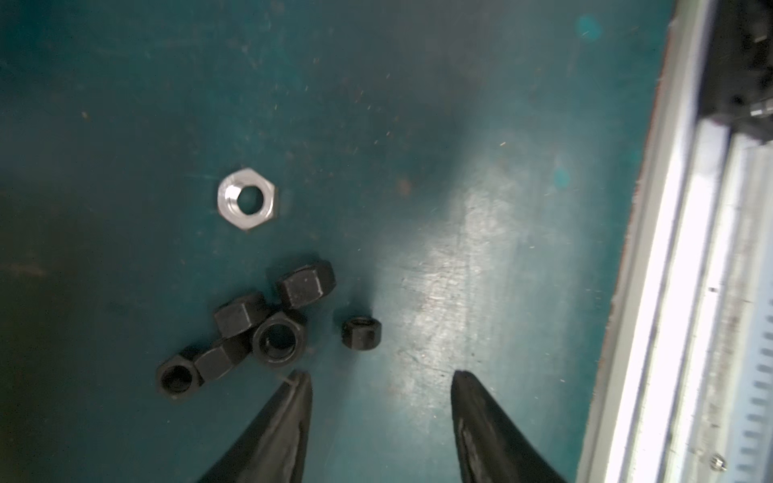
Input: What lateral offset separates the lone black nut at pixel (361, 333) from the gripper's fingertips? I need it in mm. Reply in plain English.
Output: Estimate: 10 mm left.
Input: How much more must the gripper move forward for its fingers to be level with the lone black nut at pixel (361, 333)? I need it in mm. Reply in plain English.
Output: Close to 31 mm.
